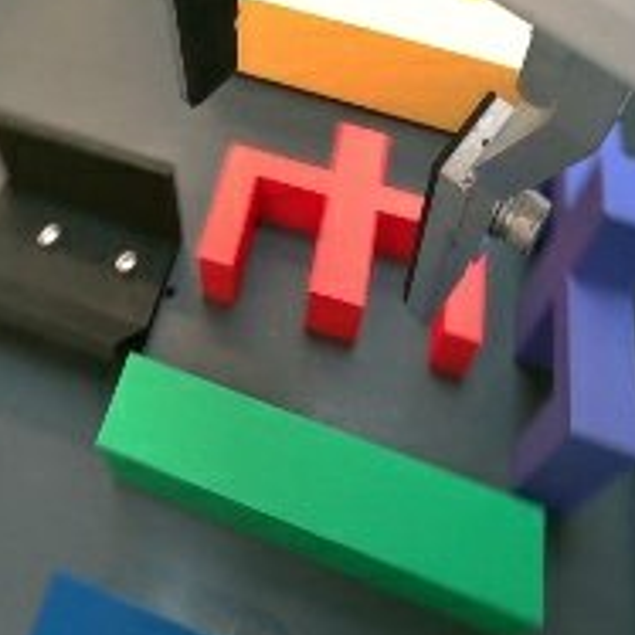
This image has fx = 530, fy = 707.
Camera distance of pixel (555, 276) in mm?
276 mm

Report the point-to-point distance between pixel (303, 52) and pixel (66, 497). Report lengths in mm.
259 mm

Could you estimate how far pixel (66, 497) is from the camera in mm?
259 mm

Is pixel (215, 419) set back farther from the camera than pixel (595, 113)?
yes

